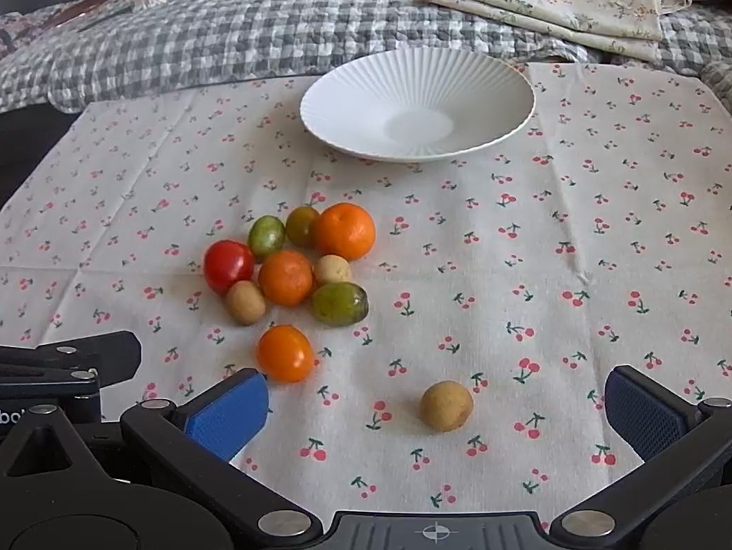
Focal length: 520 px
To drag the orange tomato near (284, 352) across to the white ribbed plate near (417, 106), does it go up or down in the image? Up.
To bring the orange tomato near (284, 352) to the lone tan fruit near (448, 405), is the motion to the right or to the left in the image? Right.
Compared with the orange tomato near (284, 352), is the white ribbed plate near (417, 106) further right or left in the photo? Right.
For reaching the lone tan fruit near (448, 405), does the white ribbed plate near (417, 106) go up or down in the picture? Down.
